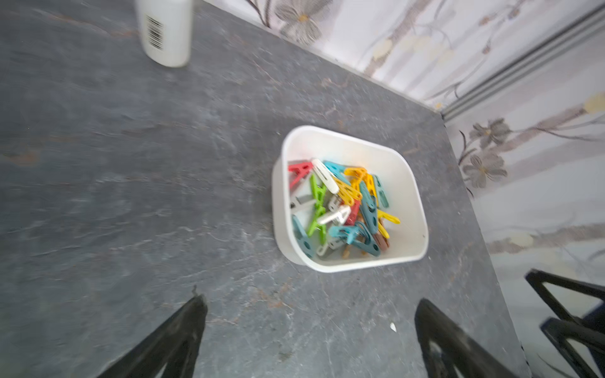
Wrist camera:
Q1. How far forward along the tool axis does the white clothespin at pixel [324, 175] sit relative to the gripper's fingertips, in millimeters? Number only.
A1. 222

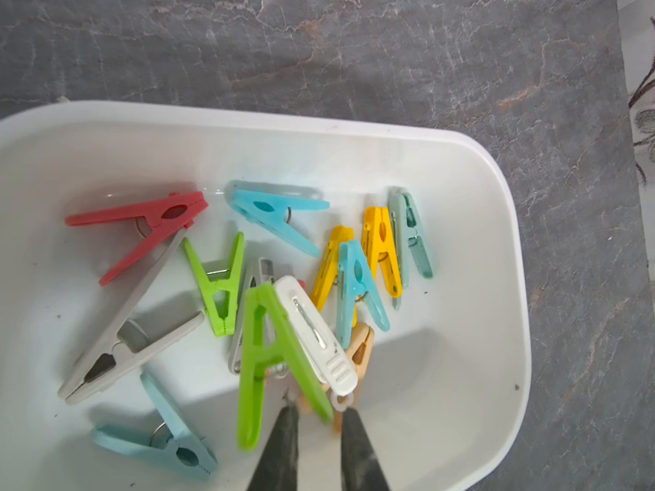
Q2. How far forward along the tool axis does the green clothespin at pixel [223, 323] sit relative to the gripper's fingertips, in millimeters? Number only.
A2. 62

